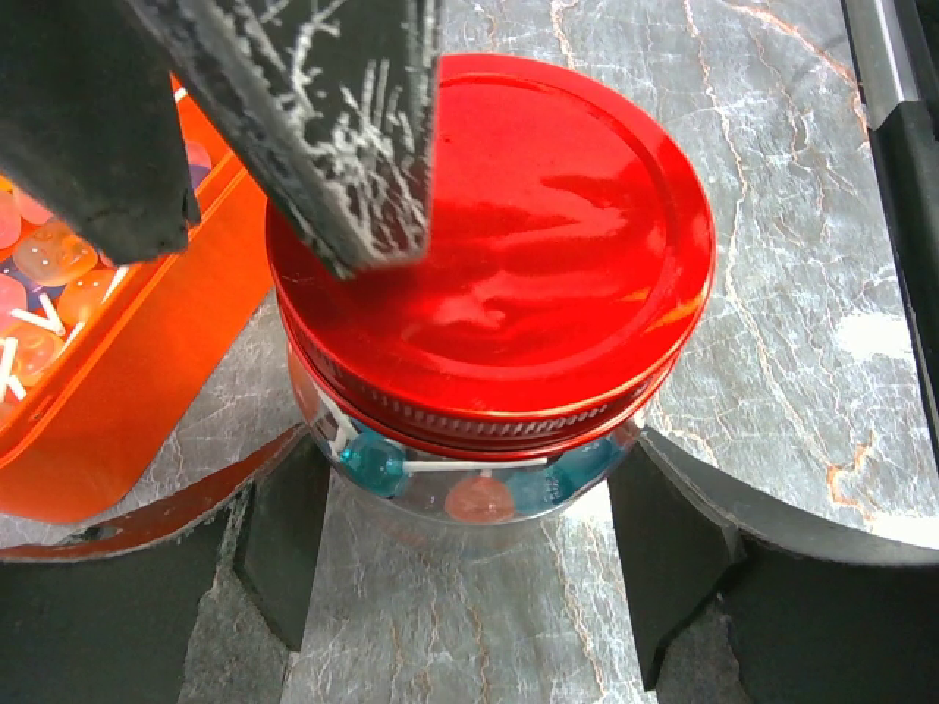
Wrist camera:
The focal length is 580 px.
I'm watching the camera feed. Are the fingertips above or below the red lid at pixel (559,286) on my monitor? below
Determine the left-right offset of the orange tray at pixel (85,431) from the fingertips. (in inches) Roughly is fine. 4 in left
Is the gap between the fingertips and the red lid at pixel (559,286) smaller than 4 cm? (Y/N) N
